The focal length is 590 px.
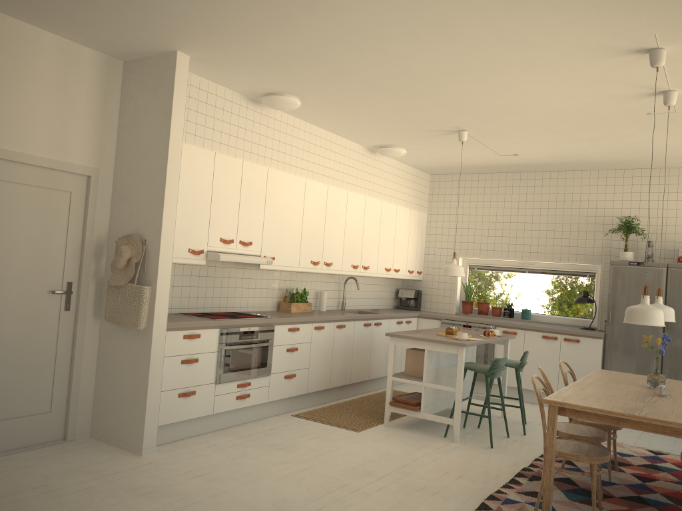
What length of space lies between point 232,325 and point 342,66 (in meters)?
2.27

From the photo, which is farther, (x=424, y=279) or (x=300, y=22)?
(x=424, y=279)

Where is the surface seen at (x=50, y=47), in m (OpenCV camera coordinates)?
(-2.02, -1.41, 4.09)

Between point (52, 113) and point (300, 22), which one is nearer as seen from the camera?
point (300, 22)

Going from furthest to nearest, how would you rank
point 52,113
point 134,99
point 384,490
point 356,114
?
point 356,114 > point 134,99 > point 52,113 > point 384,490

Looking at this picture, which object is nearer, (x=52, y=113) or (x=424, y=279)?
(x=52, y=113)

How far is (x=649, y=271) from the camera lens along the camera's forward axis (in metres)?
6.46

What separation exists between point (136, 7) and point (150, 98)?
2.93 ft

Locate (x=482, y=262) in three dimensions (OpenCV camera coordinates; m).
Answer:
(1.96, 0.16, 8.18)

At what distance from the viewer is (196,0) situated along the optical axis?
341cm

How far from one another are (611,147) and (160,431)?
5.10 metres

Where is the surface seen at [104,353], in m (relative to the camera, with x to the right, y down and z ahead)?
(-1.79, 0.78, 4.46)

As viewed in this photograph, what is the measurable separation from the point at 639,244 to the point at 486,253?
1.86m

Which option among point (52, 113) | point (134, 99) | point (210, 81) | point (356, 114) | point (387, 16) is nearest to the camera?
point (387, 16)

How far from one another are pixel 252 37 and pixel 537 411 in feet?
16.6

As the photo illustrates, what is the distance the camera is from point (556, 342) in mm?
6900

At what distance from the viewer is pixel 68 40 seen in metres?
4.21

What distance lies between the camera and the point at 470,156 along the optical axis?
7.11 m

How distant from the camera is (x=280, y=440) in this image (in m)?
4.79

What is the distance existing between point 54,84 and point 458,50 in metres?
2.79

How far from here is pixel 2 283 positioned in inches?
155

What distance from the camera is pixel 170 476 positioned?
3814 mm

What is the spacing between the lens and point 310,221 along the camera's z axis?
6.16 m
